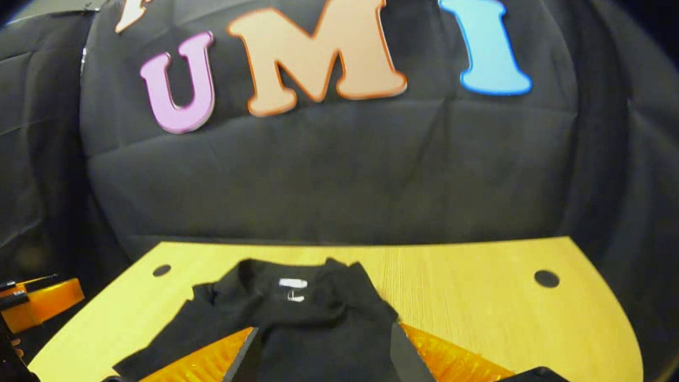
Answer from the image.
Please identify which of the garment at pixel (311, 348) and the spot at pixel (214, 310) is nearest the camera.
garment at pixel (311, 348)
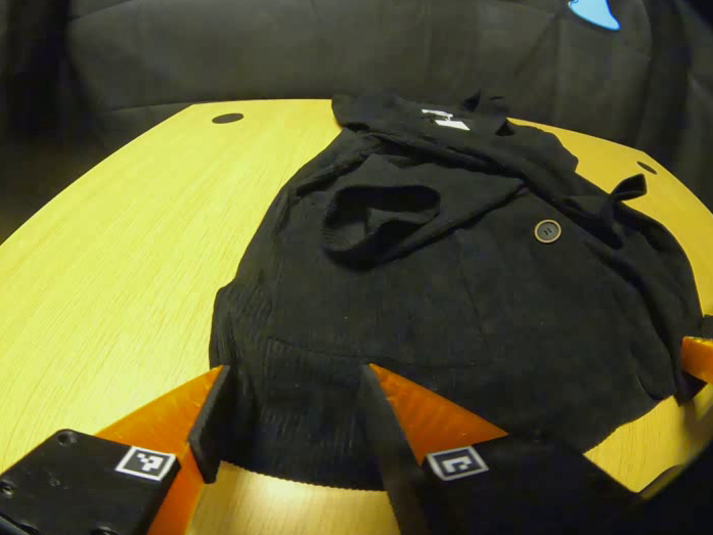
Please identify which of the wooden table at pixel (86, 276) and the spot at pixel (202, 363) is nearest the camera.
spot at pixel (202, 363)
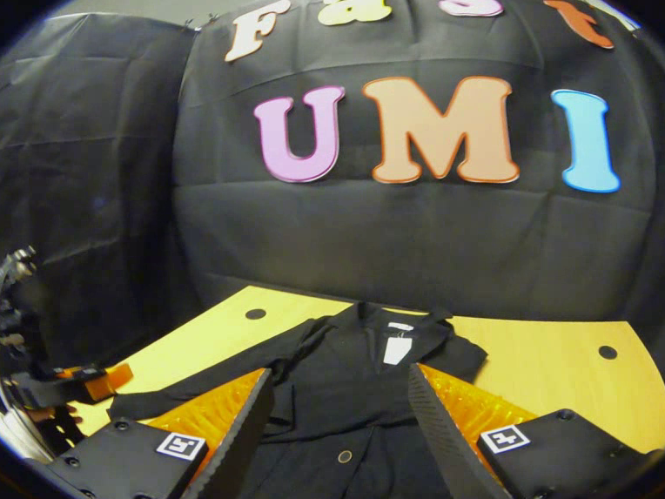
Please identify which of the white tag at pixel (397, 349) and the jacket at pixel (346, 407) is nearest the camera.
jacket
